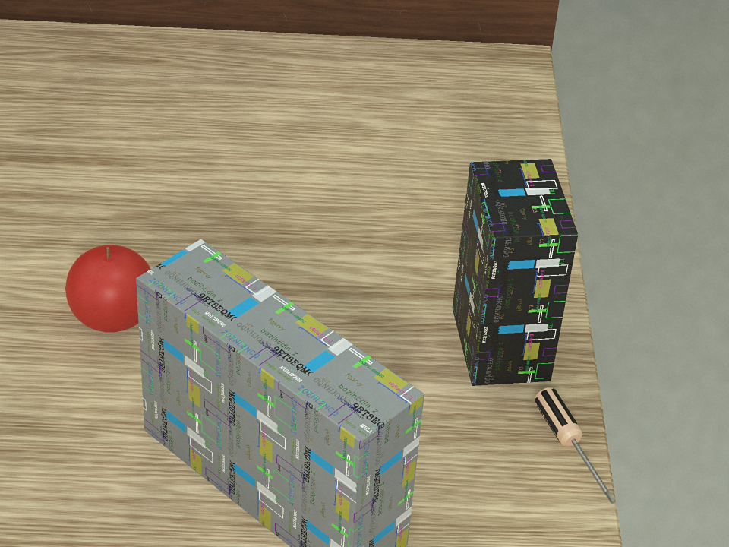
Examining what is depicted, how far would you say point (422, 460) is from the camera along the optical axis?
1.237 m

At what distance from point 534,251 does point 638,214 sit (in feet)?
5.271

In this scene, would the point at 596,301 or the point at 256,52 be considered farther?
the point at 596,301

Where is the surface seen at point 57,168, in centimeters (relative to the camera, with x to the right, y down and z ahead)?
(-28.3, -9.7, 148.0)

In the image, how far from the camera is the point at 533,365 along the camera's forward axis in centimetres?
129.2

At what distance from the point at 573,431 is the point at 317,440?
26.1 cm

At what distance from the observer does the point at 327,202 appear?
146.4 cm

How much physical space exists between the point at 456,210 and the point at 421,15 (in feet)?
1.079

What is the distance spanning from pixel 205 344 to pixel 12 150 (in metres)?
0.471

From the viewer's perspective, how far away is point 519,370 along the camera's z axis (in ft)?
4.242

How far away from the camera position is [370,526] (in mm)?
1109

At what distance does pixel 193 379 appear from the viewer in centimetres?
114.9

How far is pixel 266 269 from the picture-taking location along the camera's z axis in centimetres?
139.1

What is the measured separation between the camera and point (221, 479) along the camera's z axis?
119.2cm

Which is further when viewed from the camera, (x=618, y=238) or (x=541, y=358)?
(x=618, y=238)

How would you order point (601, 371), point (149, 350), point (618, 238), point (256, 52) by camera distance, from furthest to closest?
point (618, 238) → point (601, 371) → point (256, 52) → point (149, 350)

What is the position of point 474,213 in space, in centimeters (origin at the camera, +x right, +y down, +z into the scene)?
(8.6, -4.7, 125.3)

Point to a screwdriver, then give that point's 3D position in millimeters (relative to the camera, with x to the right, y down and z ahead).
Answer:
[564,427], at (155, 119, 1246)
